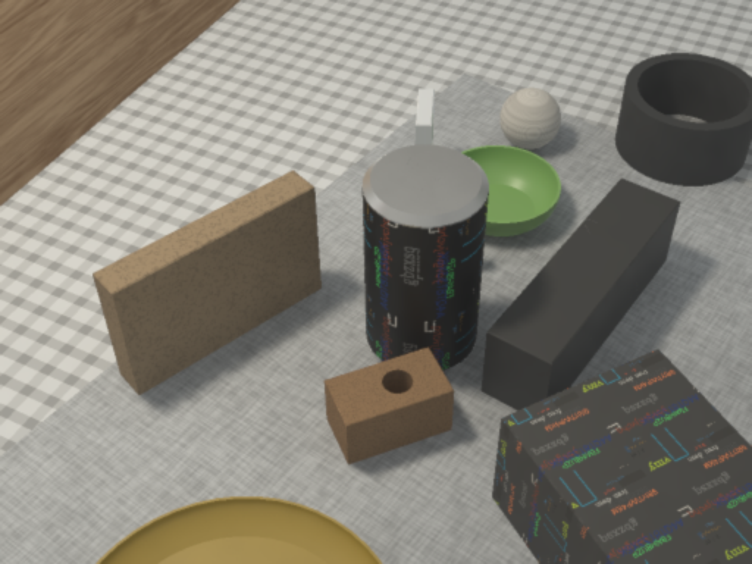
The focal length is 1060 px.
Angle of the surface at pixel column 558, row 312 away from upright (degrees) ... 90
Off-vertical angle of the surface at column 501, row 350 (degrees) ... 0
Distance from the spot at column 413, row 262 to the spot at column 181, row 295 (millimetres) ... 132
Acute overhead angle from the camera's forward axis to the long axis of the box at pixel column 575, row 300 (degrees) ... 36
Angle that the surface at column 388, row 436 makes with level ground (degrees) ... 90
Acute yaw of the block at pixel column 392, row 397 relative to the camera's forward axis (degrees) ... 68
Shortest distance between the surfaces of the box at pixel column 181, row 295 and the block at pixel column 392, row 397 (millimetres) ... 82
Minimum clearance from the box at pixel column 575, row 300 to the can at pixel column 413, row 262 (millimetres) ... 19
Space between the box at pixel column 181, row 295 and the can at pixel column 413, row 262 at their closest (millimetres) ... 40
